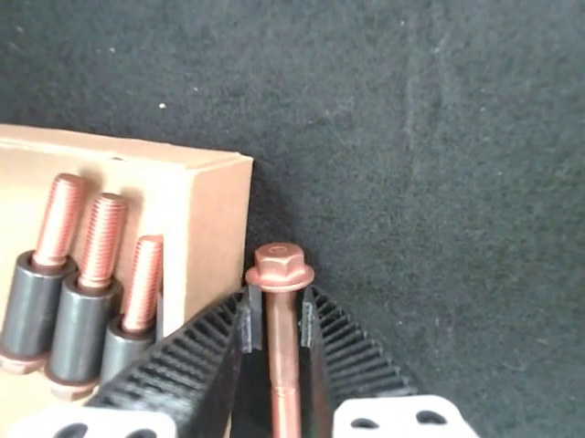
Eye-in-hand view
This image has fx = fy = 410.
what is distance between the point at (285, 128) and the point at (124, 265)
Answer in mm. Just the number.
78

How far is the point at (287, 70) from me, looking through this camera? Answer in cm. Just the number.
12.9

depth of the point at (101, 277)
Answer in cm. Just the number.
14.2

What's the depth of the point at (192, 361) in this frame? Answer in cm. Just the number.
8.9

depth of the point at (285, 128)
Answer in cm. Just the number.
13.4

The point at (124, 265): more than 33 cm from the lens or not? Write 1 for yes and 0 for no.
0

